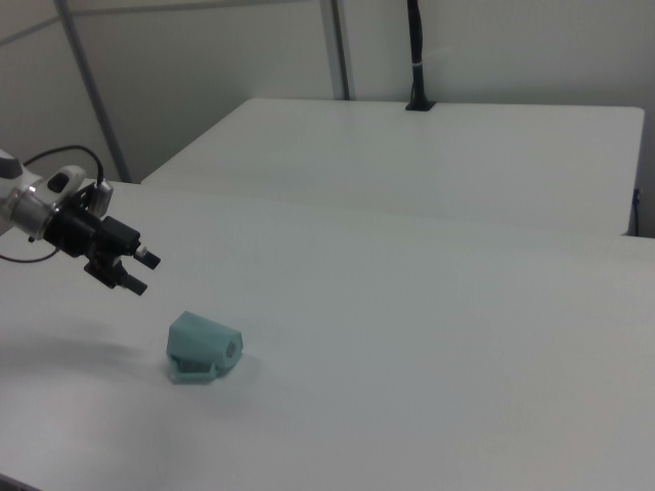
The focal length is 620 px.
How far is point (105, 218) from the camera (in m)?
0.959
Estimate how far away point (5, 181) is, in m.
0.879
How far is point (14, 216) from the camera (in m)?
0.952
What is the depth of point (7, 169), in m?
0.886
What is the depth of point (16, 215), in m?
0.951
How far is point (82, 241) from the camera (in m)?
0.970
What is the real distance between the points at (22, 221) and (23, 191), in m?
0.046
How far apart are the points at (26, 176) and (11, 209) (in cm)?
5.6
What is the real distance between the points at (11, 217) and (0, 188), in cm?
9.3
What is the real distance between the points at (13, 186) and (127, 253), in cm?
18.5
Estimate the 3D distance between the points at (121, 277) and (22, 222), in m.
0.176
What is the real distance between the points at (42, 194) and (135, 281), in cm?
20.3
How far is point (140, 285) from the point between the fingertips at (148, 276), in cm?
4.4
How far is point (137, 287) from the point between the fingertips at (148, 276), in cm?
4.4
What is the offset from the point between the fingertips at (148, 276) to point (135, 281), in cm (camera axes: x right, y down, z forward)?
-3.2, 1.0, 3.2
